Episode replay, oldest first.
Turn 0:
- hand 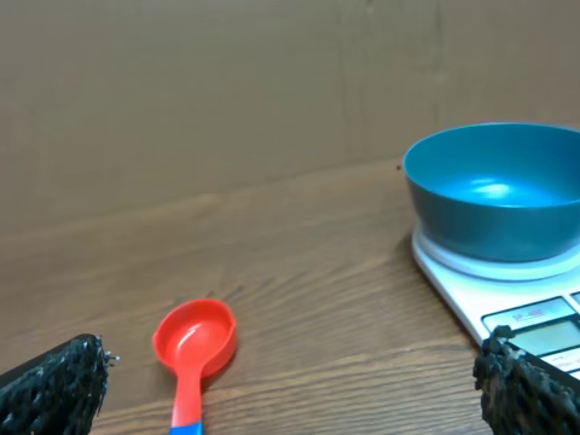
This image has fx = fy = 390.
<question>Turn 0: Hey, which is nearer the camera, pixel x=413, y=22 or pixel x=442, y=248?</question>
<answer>pixel x=442, y=248</answer>
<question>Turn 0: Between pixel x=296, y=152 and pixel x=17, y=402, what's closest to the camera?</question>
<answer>pixel x=17, y=402</answer>
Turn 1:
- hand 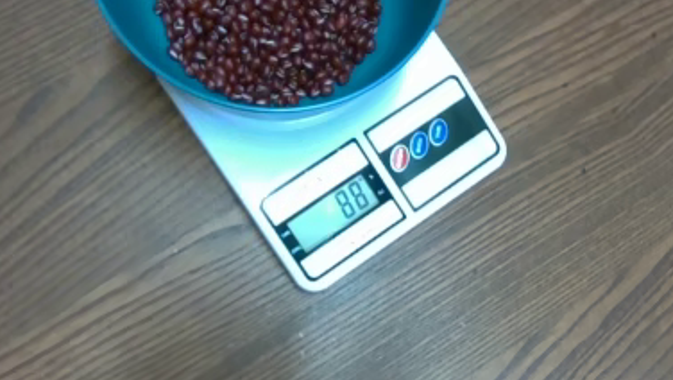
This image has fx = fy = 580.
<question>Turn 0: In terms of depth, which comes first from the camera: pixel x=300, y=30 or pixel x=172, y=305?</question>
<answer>pixel x=172, y=305</answer>
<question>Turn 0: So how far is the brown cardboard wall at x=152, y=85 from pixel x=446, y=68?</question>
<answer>~0.424 metres</answer>
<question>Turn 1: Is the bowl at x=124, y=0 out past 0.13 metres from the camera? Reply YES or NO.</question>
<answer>YES</answer>
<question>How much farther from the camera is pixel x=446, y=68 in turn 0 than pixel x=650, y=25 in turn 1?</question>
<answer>0.180 metres</answer>
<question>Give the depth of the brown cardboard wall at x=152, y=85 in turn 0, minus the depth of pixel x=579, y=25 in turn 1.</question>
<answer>0.148 metres</answer>
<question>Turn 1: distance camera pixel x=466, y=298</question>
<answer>~0.350 metres</answer>
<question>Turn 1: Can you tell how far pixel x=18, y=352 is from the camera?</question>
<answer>~0.320 metres</answer>
